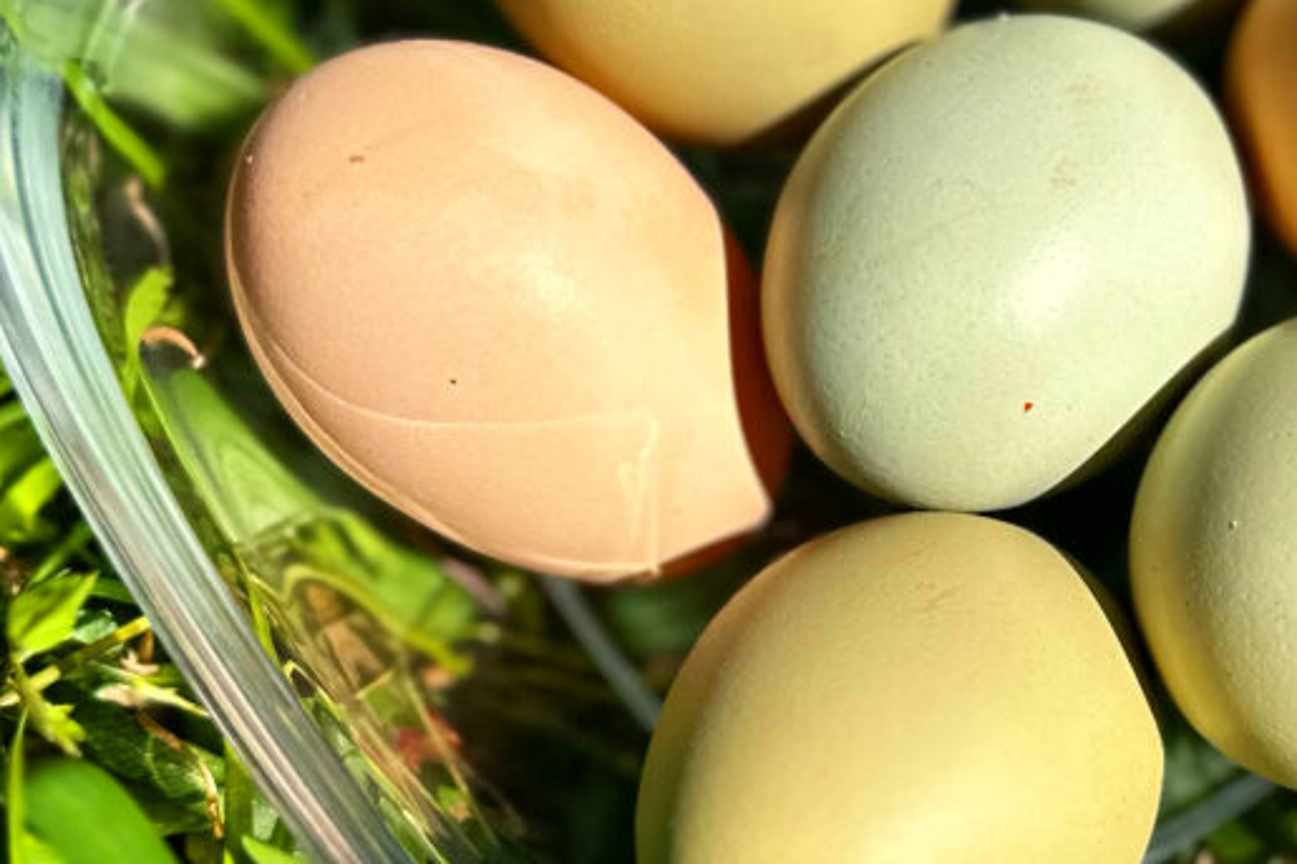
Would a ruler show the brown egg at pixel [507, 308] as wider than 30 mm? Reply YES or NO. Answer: YES
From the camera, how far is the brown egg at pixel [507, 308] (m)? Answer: 0.279
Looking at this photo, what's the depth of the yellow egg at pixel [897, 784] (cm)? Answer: 26.1
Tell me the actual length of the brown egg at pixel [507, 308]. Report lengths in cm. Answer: 6.3
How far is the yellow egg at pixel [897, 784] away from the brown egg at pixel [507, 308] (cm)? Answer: 6.1
